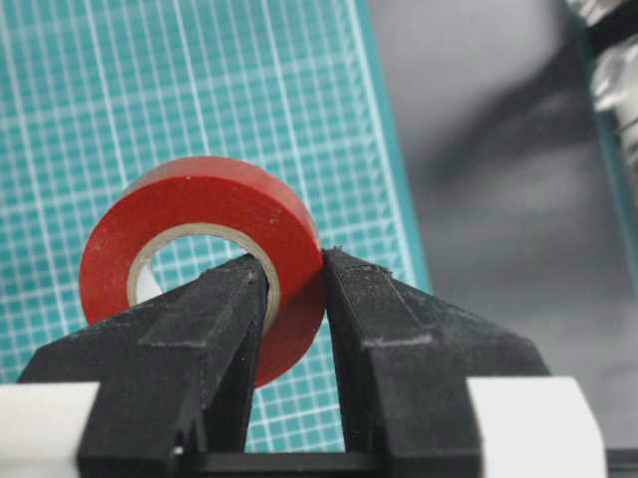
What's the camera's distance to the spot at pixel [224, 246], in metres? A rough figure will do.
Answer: 0.37 metres
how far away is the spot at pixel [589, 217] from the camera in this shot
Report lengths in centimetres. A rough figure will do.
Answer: 37 centimetres
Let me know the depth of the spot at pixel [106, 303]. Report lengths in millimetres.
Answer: 144 millimetres
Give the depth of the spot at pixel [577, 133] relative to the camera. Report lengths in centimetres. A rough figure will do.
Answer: 37 centimetres
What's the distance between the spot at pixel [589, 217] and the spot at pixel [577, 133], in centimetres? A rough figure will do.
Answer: 5 centimetres
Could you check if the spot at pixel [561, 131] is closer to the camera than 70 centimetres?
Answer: Yes
